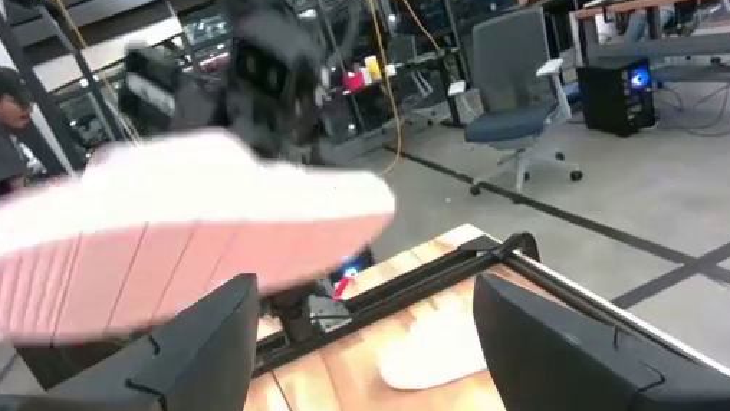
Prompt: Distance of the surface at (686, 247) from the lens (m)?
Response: 2.22 m

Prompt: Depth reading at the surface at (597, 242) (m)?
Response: 2.47 m

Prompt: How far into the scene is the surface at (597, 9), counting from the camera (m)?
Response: 3.60 m

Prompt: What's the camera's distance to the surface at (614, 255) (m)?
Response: 2.33 m

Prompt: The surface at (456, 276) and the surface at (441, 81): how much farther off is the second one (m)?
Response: 4.34 m

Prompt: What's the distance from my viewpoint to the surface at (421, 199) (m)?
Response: 3.80 m

